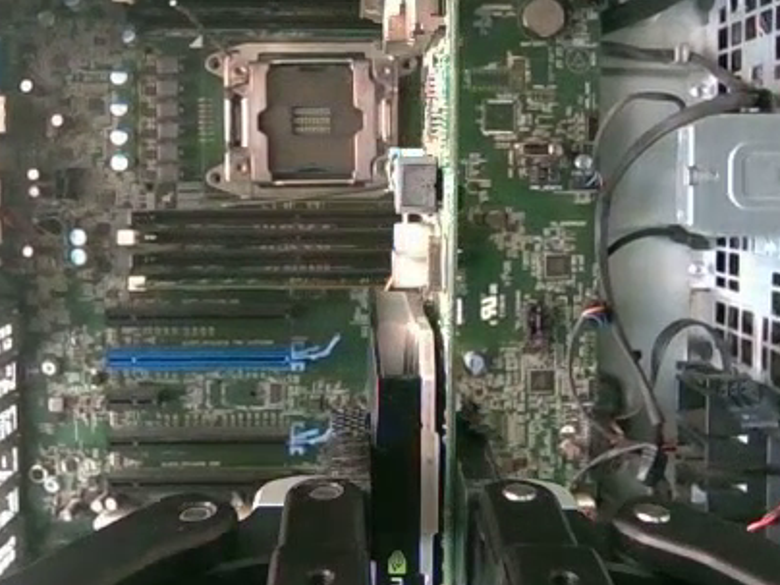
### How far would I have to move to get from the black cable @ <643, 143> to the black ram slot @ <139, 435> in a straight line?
27.6cm

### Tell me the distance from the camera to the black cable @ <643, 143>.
32.6cm

